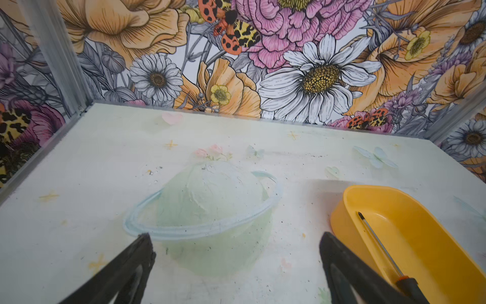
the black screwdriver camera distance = 242 mm
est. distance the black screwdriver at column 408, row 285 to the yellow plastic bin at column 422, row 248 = 87 mm
